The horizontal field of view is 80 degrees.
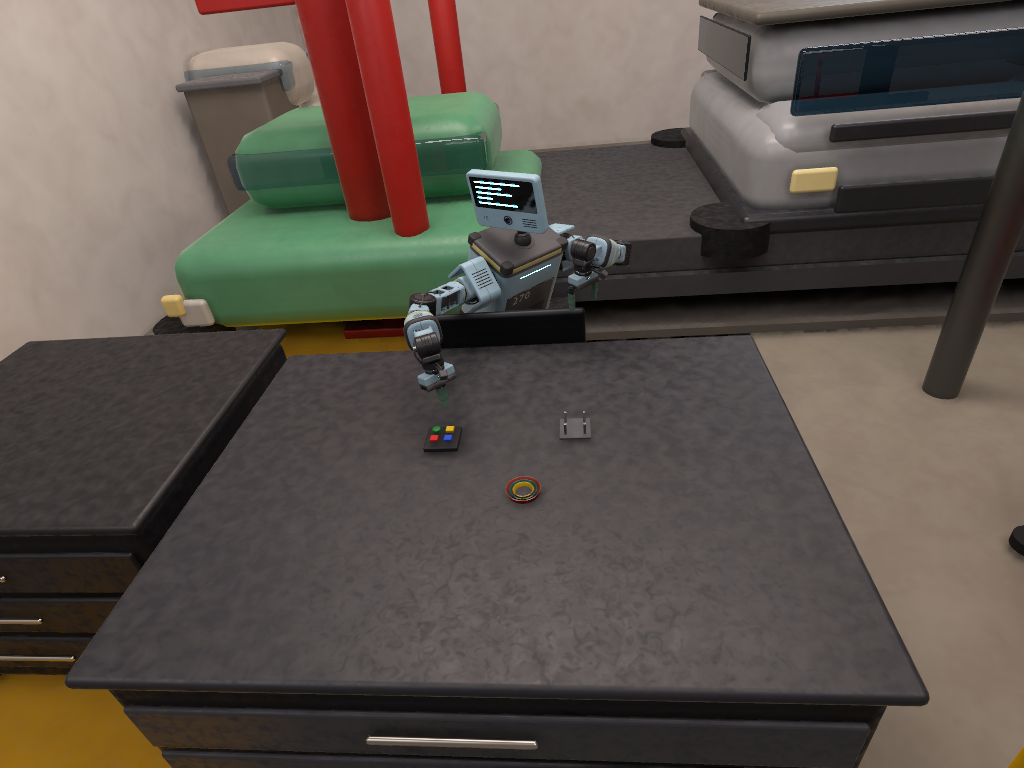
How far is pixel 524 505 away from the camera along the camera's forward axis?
170.0cm

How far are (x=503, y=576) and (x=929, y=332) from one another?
3770 millimetres

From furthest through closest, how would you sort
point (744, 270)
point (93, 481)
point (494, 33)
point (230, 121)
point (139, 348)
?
point (494, 33), point (230, 121), point (744, 270), point (139, 348), point (93, 481)

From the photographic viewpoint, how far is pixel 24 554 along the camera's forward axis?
1897mm

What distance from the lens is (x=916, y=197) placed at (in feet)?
11.938

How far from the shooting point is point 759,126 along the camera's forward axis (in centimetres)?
380.0

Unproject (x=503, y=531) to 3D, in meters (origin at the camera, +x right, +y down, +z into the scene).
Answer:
(-0.023, 0.393, 1.629)

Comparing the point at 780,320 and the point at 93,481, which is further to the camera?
the point at 780,320

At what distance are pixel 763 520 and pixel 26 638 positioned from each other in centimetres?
250.7

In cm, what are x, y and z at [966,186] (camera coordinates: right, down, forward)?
(266.4, -115.8, 358.3)

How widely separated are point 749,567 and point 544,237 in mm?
1527

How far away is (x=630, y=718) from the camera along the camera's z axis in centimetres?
133.7

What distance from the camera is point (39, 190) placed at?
13.507ft

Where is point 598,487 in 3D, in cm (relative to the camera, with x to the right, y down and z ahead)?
(24.5, 29.3, 173.0)

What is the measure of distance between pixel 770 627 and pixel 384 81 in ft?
10.941

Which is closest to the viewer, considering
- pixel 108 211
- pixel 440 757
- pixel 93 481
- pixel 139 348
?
pixel 440 757

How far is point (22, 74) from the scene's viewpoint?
4.022 meters

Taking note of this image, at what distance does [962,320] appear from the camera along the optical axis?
3156 mm

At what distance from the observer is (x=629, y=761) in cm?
142.3

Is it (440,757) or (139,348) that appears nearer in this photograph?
(440,757)

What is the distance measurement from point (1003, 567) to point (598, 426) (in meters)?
1.922

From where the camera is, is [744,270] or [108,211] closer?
[744,270]

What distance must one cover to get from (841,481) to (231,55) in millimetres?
6126
